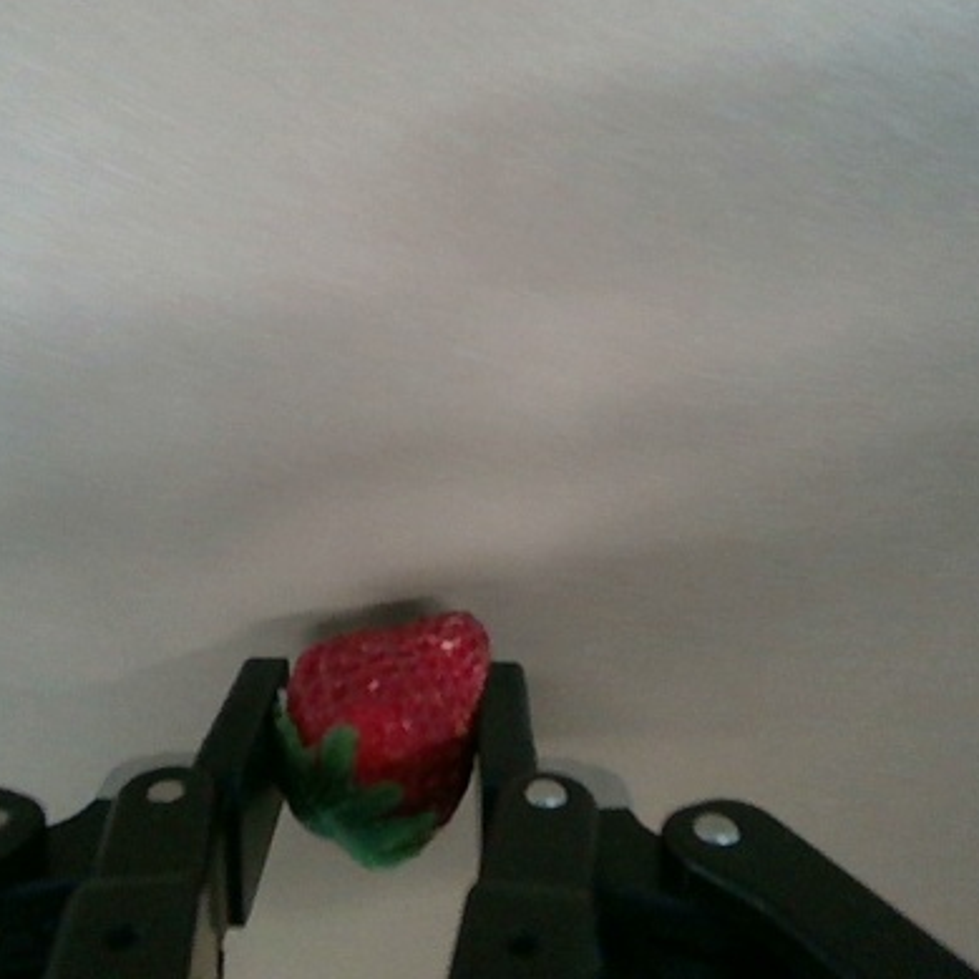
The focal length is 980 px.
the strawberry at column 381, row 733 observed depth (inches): 5
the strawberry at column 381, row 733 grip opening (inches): 1
